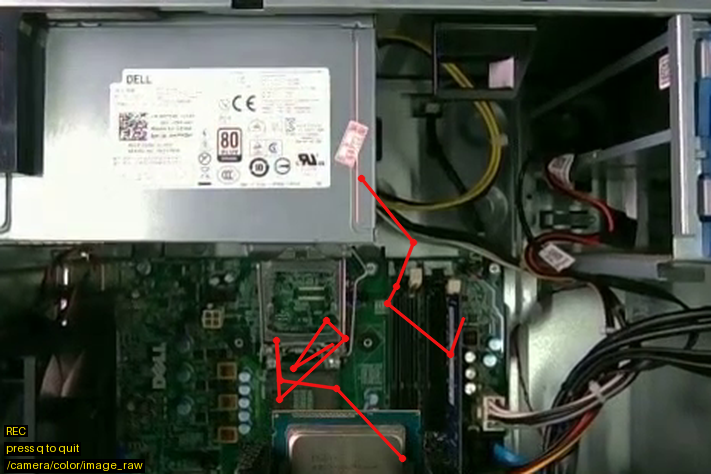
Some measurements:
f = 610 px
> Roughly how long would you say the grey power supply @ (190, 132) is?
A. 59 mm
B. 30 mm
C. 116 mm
C
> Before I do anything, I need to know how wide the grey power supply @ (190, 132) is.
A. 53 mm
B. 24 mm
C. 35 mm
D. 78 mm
D
